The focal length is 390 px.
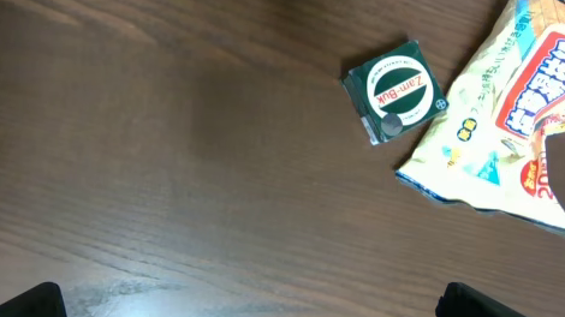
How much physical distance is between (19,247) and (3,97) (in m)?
0.115

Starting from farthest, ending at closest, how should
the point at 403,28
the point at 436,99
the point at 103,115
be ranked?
the point at 403,28 > the point at 436,99 > the point at 103,115

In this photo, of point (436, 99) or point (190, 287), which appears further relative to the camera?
point (436, 99)

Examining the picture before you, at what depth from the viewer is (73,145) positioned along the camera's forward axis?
0.287 m

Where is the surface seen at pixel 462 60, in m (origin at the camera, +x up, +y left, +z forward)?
(0.086, -0.157, 0.358)

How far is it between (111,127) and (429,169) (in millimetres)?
253

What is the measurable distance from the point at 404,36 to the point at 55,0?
0.947 ft

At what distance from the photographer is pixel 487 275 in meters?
0.345

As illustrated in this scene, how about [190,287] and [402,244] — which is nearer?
[190,287]

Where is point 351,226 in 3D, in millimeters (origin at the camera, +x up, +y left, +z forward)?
(-56, -56, 325)

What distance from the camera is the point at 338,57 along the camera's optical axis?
335 mm

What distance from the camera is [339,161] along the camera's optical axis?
328mm

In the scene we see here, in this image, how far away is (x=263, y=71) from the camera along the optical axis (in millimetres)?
322

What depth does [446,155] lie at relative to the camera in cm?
31.9

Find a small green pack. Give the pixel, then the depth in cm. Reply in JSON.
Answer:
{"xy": [397, 90], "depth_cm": 31.6}

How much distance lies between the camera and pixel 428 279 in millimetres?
334

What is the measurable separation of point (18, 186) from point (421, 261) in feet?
1.070

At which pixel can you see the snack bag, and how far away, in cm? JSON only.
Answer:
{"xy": [516, 107], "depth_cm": 31.1}

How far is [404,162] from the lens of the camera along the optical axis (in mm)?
338
